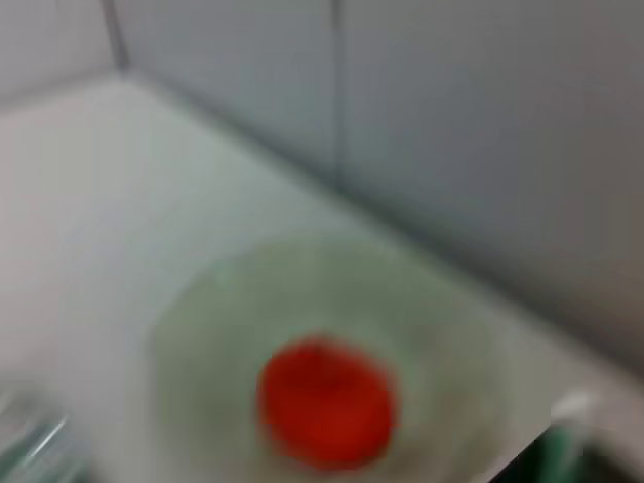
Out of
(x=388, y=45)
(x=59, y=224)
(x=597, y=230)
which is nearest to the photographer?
(x=597, y=230)

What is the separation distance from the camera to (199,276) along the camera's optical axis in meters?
0.549

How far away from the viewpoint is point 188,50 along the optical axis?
2.187 feet

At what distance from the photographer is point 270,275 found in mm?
463

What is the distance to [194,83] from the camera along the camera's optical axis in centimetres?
68.9

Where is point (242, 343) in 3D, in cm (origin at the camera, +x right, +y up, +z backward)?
(-5.8, -7.4, -45.1)

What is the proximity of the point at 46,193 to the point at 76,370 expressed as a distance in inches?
10.66

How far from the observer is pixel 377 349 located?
452mm

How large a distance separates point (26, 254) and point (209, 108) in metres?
0.246

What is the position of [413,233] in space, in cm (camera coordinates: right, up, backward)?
(8.0, 0.7, -54.2)

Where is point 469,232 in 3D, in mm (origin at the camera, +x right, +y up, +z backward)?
(117, 7, -493)

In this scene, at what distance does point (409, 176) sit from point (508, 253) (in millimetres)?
101

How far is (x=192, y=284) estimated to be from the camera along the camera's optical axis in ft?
1.768

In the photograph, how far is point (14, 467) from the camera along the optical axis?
398mm

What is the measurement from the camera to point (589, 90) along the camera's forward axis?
14.54 inches

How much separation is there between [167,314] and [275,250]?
0.385 ft

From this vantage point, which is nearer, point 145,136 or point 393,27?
point 393,27

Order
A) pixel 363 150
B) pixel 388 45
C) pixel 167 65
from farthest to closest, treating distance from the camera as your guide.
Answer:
pixel 167 65 → pixel 363 150 → pixel 388 45

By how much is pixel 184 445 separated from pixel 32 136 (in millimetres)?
526

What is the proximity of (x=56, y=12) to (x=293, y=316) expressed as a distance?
20.64 inches

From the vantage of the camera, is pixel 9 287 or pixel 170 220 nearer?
pixel 9 287

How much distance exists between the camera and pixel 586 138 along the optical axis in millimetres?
385
